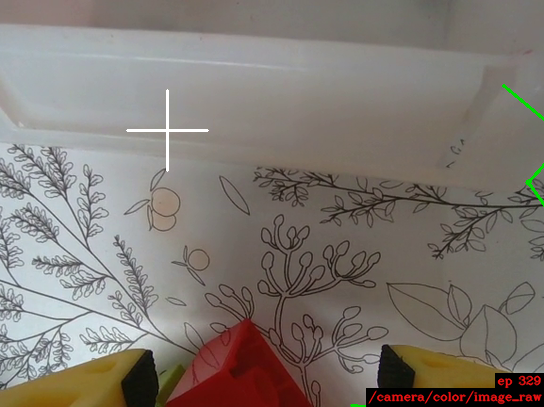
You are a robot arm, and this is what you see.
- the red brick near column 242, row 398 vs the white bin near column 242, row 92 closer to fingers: red brick
